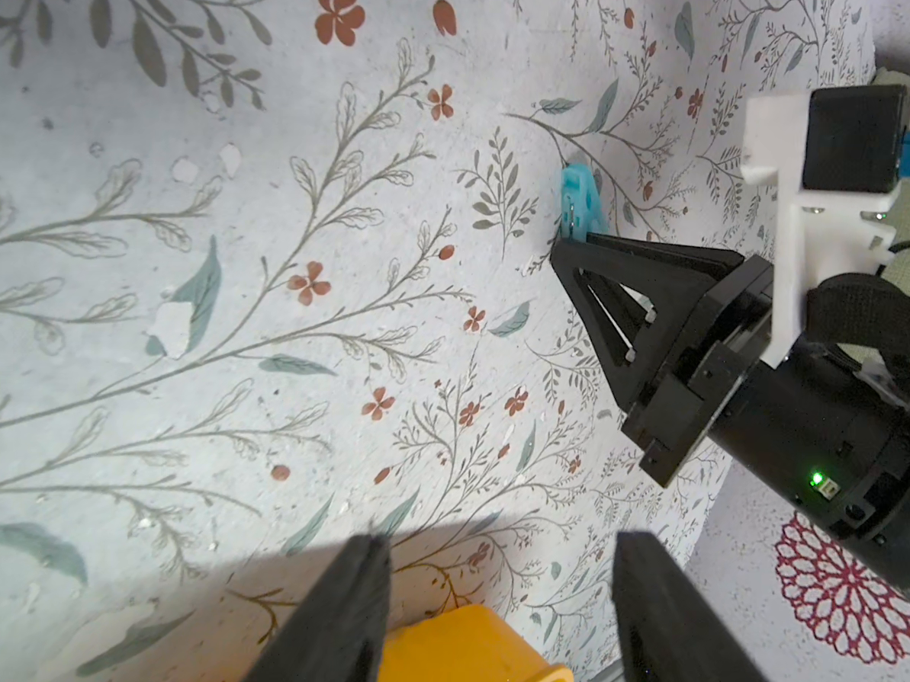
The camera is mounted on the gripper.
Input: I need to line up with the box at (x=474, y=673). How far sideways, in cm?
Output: Looks like 1.9 cm left.
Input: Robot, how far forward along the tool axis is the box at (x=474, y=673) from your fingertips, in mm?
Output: 76 mm in the pointing direction.
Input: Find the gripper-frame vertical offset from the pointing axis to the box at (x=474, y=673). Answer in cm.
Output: You'd move 18.5 cm down.
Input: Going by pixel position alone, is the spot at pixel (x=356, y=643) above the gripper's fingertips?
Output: No.
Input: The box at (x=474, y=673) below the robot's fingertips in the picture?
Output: Yes.
